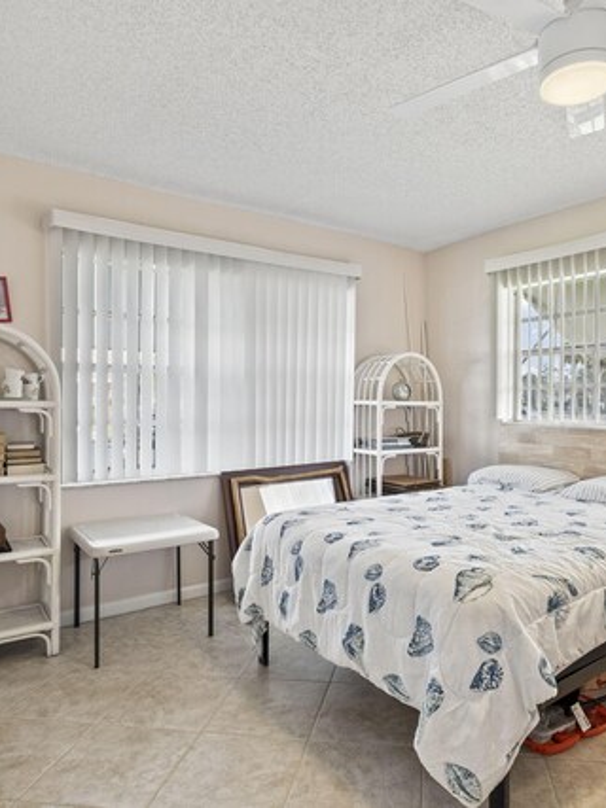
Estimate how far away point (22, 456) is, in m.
2.859
